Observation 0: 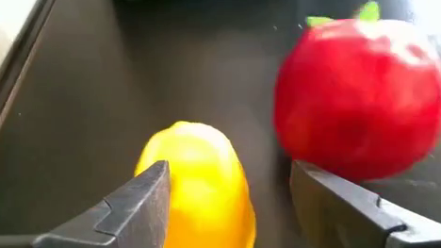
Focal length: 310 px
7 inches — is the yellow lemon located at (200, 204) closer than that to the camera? Yes
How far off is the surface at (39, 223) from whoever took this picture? Approximately 6.0 inches.
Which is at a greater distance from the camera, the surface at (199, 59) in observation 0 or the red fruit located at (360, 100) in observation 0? That would be the surface at (199, 59) in observation 0.
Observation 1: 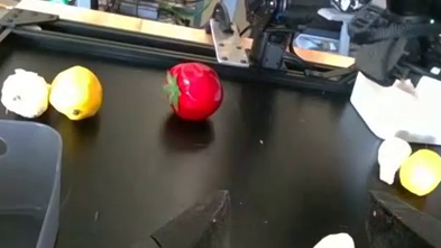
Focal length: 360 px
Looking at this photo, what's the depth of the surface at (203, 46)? The camera is 23.9 inches from the surface at (203, 46).
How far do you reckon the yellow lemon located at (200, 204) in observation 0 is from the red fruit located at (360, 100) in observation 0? Roughly 2.5 inches.
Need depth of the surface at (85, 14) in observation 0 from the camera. It's roughly 10.3 inches from the lens.
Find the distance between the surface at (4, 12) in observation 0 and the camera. Around 11.1 inches.
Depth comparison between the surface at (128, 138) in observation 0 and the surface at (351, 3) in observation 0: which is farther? The surface at (351, 3) in observation 0, I'd say.
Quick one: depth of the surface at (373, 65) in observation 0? It's about 4.0 inches away.
